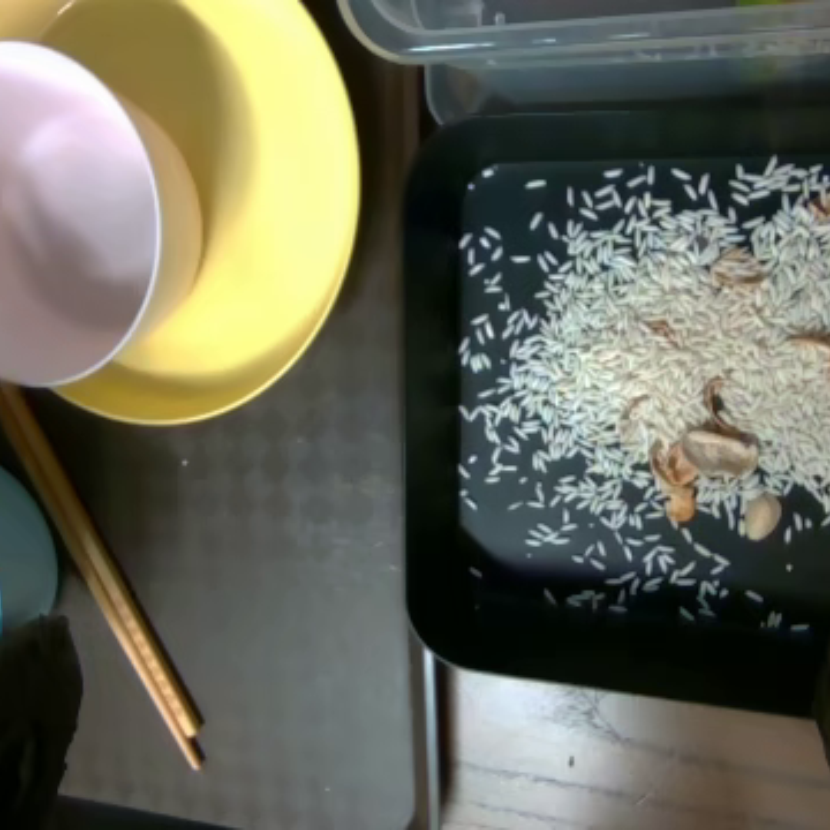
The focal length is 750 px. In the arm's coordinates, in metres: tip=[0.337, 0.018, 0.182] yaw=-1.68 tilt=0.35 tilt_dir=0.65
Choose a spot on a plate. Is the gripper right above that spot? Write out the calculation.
Plate: at (222, 65)
Spot straight below the gripper: (568, 420)
Gap right in the image ≈ -0.134 m
Gap up in the image ≈ 0.131 m
Image right, in the arm's axes = (cos(yaw), sin(yaw)) = (cos(-1.68), sin(-1.68)) = (-0.109, -0.994)
Image up, in the arm's axes = (-sin(yaw), cos(yaw)) = (0.994, -0.109)
Move = gap right * image right + gap up * image up = -0.134 * (-0.109, -0.994) + 0.131 * (0.994, -0.109) = (0.145, 0.119) m
New position = tip + move = (0.337, 0.018) + (0.145, 0.119) = (0.482, 0.137) m
Length of the move = sqrt(0.145^2 + 0.119^2) = 0.188 m
Lined up (within 0.02 m)? 0.188 >= 0.02, so no
